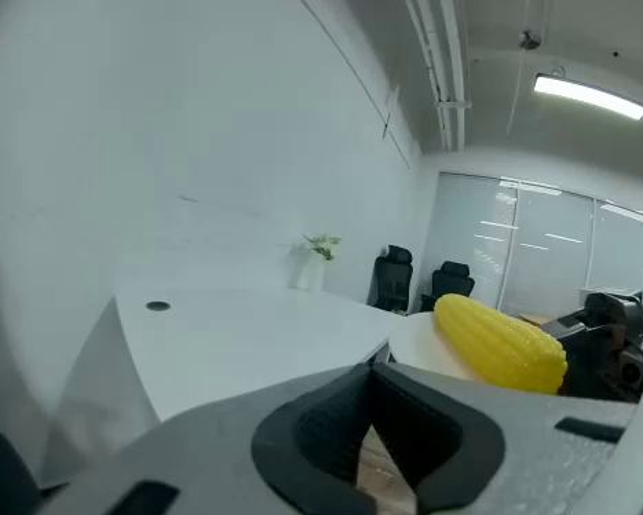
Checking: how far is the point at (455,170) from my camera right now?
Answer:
248cm.
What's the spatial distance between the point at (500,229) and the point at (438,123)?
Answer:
193cm.
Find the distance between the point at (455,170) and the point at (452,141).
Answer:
43cm.
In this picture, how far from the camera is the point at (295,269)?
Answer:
119cm.
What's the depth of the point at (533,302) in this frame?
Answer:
180cm.
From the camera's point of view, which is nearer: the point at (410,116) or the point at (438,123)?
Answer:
The point at (410,116).
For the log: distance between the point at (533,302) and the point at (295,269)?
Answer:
296cm.
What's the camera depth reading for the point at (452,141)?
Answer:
237cm.
